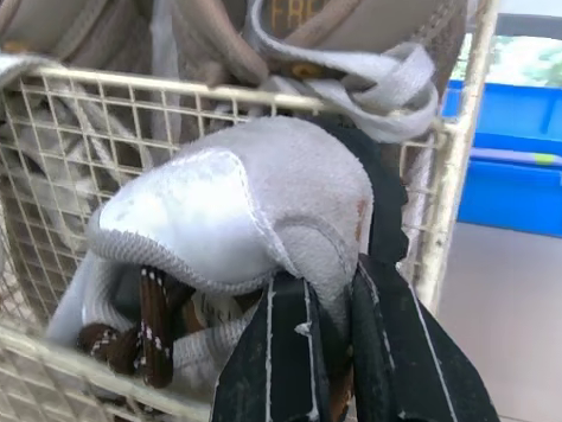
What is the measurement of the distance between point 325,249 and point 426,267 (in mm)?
42

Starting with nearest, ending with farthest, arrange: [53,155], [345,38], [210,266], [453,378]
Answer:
[453,378] → [210,266] → [345,38] → [53,155]

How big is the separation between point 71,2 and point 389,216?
124 millimetres

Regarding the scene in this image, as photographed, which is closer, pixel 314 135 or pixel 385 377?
pixel 385 377

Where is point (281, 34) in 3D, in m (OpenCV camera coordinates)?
(0.000, -0.051, 0.137)

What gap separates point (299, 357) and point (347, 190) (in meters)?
0.042

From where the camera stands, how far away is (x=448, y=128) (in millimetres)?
123

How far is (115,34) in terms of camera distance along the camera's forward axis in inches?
6.54

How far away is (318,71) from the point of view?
0.125 metres

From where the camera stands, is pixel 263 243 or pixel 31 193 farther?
pixel 31 193

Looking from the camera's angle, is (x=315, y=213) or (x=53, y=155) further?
(x=53, y=155)

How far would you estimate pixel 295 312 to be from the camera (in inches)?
2.92

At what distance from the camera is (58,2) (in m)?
0.152

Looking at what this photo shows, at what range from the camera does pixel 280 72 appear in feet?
0.430

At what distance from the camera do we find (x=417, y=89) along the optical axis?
0.116 meters

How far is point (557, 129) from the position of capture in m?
0.483

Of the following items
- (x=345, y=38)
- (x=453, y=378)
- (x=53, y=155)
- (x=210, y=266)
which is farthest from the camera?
(x=53, y=155)

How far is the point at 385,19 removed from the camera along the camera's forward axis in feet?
0.395

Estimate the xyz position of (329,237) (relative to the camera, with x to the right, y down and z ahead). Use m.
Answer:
(0.009, 0.005, 0.086)

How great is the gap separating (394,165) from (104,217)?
0.256 feet

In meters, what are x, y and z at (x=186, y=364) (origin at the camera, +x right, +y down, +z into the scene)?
(-0.020, 0.032, 0.095)

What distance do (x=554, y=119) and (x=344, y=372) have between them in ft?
1.637

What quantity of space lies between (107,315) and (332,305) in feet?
0.171
